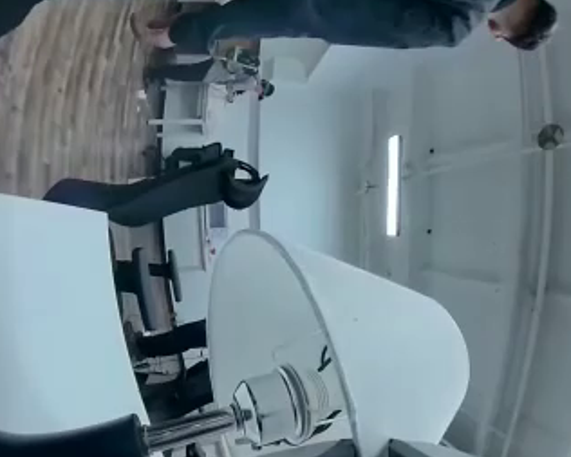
Along the camera's viewing axis, the surface at (138, 172) is 3.32 metres out.
In this image, the depth of the surface at (199, 401) is roughly 1.11 metres.
The surface at (356, 253) sits 4.42 metres from the camera.
Of the two, the surface at (299, 134) and the surface at (479, 423), the one nearest the camera is the surface at (479, 423).
